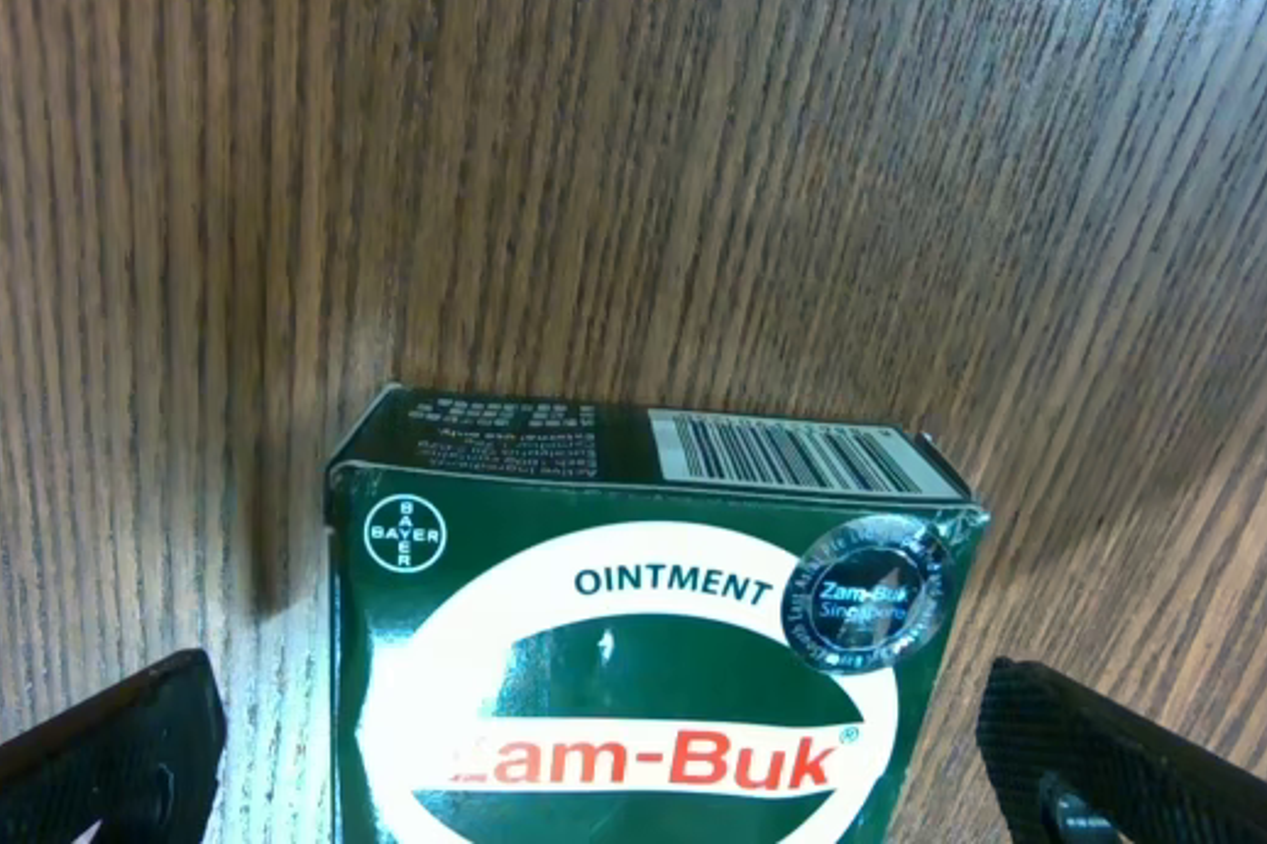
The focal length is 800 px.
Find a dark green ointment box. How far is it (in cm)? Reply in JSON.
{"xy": [646, 585], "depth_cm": 7.7}
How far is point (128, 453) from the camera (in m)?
0.100
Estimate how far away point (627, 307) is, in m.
0.096
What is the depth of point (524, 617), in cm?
7.8
